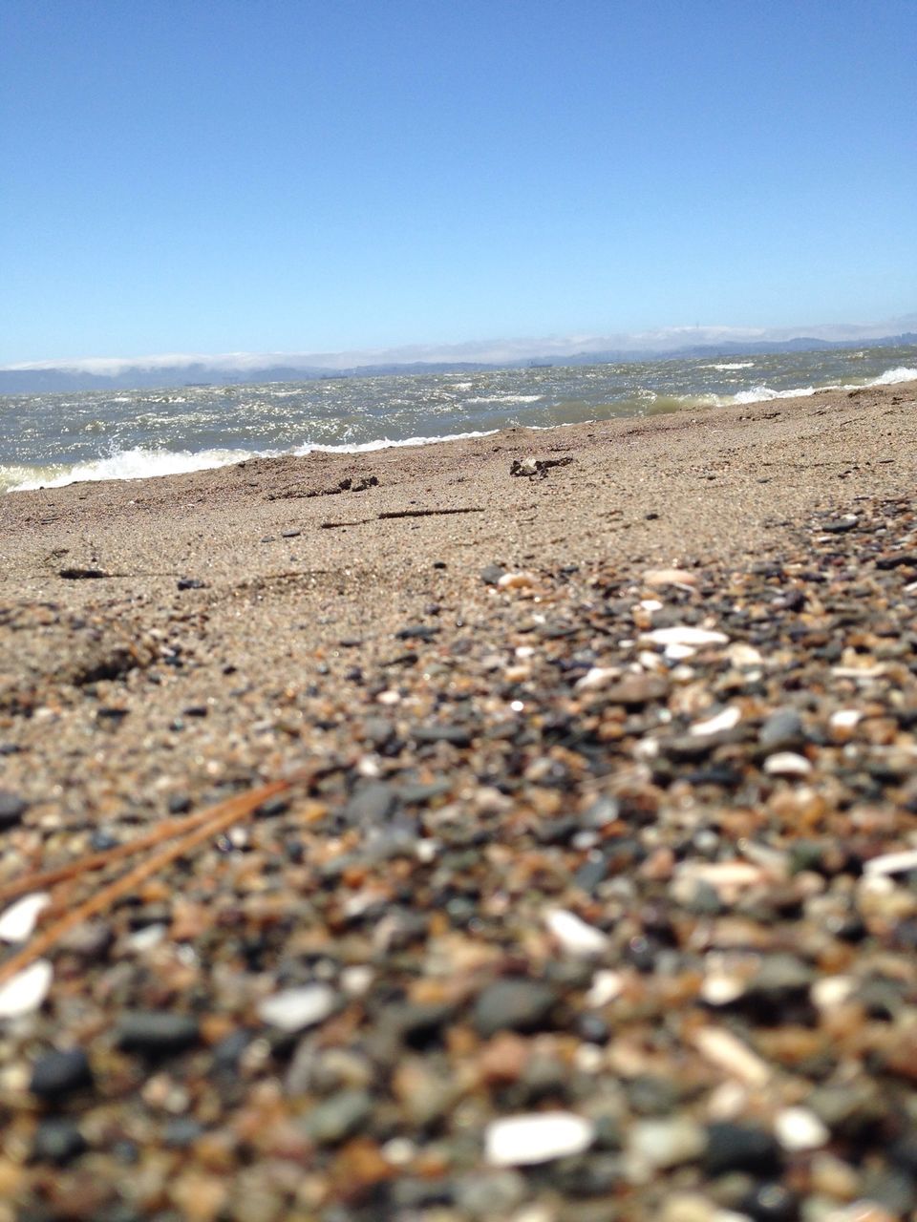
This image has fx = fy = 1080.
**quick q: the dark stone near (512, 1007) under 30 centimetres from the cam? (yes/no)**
Yes.

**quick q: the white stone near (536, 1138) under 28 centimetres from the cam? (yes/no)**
Yes.

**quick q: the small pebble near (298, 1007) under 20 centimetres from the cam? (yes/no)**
Yes.

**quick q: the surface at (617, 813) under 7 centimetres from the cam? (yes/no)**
No.

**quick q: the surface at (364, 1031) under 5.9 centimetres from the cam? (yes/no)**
No.

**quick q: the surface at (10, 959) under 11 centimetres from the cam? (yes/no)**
No.

